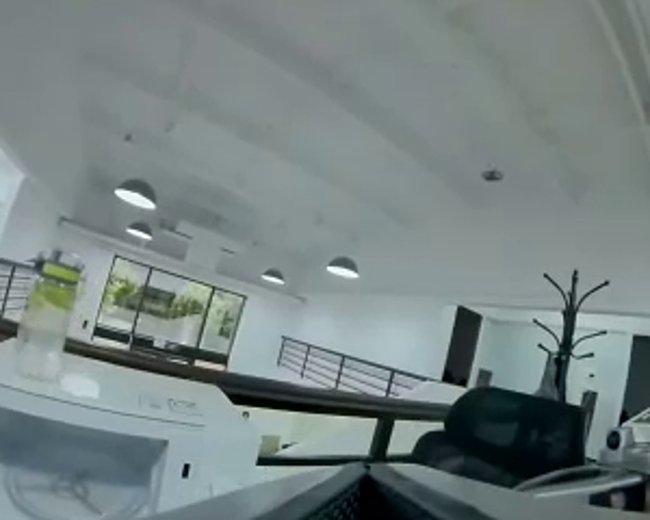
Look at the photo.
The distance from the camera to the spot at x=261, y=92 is 362 cm.
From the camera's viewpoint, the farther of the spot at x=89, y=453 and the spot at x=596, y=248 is the spot at x=596, y=248.
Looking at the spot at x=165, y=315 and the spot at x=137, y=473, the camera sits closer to the spot at x=137, y=473.
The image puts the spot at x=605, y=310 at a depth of 288 cm.
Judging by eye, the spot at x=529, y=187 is 373 cm from the camera.
